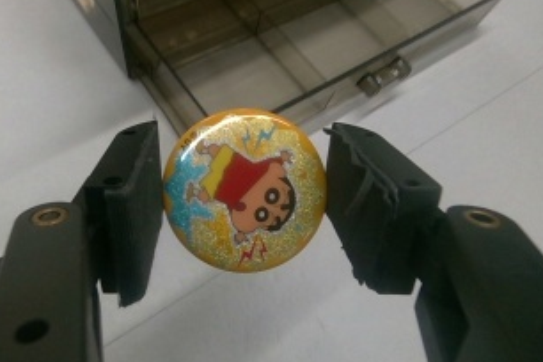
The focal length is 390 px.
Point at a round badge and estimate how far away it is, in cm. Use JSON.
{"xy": [245, 173], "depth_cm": 9.5}
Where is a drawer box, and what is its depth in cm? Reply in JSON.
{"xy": [290, 45], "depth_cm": 23.7}
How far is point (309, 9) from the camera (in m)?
0.253
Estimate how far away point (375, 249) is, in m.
0.085
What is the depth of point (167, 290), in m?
0.165
